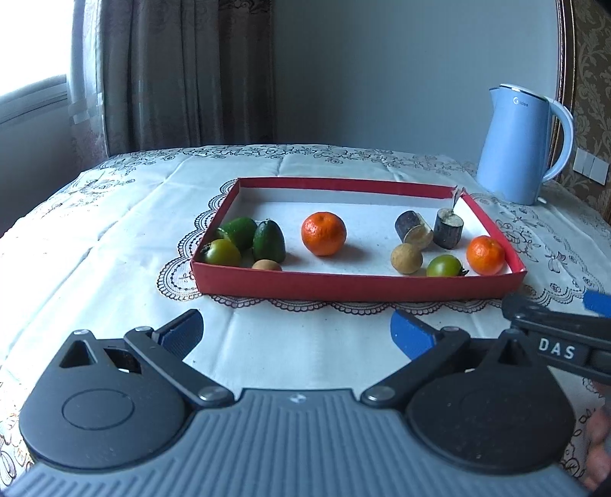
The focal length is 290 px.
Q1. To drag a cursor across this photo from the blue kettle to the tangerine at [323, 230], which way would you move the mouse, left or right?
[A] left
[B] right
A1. [A]

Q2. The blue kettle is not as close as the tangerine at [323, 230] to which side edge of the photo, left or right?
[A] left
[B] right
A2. [A]

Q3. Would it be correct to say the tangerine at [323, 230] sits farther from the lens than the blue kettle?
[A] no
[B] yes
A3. [A]

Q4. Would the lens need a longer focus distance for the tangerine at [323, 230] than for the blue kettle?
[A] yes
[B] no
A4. [B]

